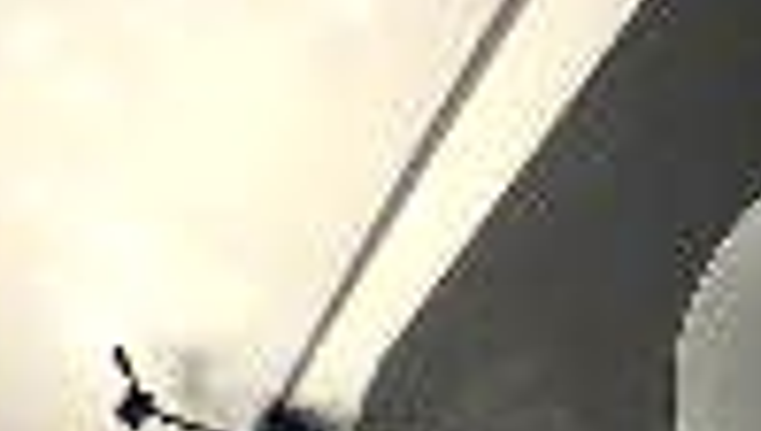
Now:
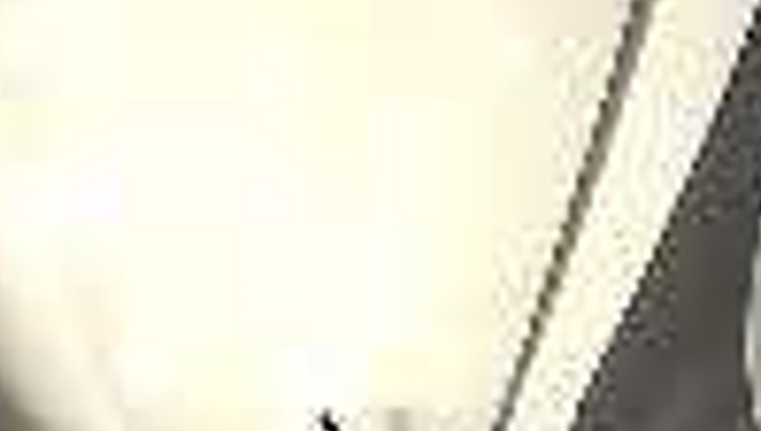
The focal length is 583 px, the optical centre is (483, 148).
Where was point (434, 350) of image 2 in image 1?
[223, 295]
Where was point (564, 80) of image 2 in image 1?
[412, 57]
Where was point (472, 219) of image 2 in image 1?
[300, 173]
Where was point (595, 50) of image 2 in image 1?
[451, 36]
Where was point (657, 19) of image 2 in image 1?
[521, 22]
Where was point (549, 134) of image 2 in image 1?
[388, 107]
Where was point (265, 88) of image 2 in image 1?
out of view
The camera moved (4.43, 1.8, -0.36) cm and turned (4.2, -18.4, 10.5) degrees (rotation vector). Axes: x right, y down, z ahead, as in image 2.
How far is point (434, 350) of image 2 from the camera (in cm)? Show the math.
Same point in image 1: (223, 295)
Lens distortion: too large to triangulate
Estimated depth: about 119.3 cm
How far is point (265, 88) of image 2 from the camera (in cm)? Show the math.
Same point in image 1: out of view, so can't triangulate
Estimated depth: about 94.3 cm
